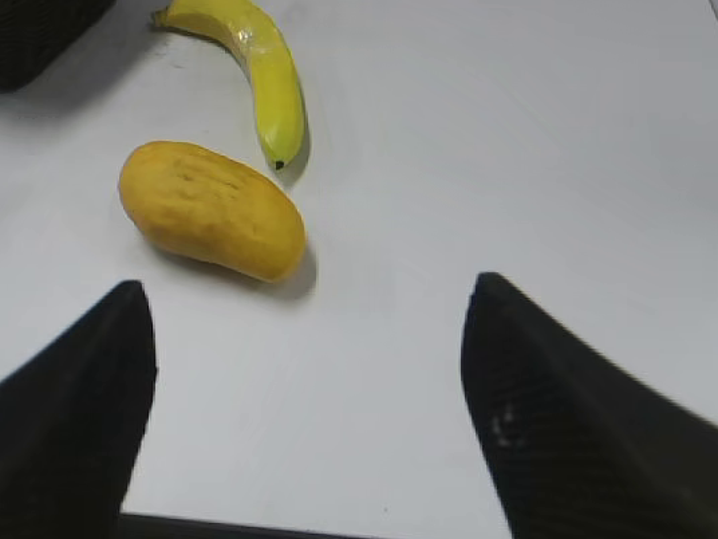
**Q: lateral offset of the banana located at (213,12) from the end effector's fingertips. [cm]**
left by 6.3 centimeters

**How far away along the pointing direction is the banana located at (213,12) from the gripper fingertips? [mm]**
about 381 millimeters

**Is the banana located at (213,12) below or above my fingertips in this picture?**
above

